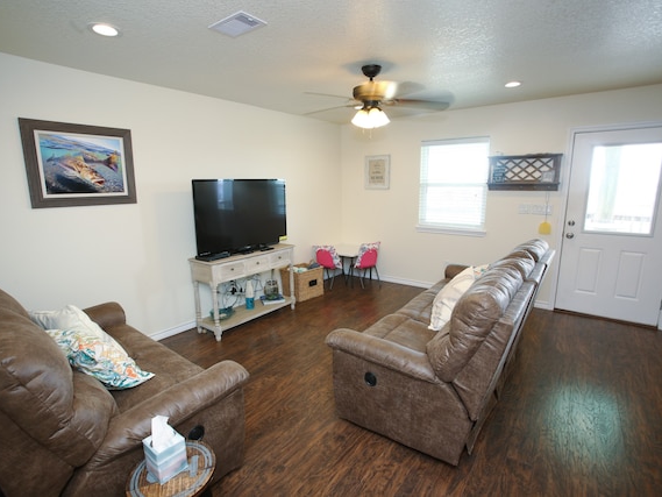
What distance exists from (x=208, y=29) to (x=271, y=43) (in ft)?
1.33

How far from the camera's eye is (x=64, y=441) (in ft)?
3.96

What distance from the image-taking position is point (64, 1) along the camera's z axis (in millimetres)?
1700

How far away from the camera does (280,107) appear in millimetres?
4160

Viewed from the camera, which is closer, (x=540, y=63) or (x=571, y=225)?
(x=540, y=63)

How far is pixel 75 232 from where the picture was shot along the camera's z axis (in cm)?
277

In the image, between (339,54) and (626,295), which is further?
(626,295)

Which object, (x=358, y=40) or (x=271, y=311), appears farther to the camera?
(x=271, y=311)

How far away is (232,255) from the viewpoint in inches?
142

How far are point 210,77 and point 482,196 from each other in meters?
3.49

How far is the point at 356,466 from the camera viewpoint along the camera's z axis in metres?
1.95

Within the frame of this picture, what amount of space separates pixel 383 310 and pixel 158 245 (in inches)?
104

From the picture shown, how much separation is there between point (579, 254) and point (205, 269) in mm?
4108

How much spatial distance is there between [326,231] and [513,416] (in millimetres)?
3607

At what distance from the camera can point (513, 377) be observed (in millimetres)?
2823

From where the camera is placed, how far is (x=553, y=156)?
3942mm

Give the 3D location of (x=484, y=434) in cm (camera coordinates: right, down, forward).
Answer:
(95, 116, 220)

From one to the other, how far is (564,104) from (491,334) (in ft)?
11.3

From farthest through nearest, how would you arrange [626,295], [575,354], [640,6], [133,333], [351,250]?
[351,250], [626,295], [575,354], [133,333], [640,6]

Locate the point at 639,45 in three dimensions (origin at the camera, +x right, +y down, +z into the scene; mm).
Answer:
(2086, -1374, 2437)

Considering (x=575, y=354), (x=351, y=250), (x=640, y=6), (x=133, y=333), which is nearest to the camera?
(x=640, y=6)

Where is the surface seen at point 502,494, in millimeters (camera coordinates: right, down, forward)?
(859, 1238, 1788)

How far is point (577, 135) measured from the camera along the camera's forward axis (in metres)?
3.86
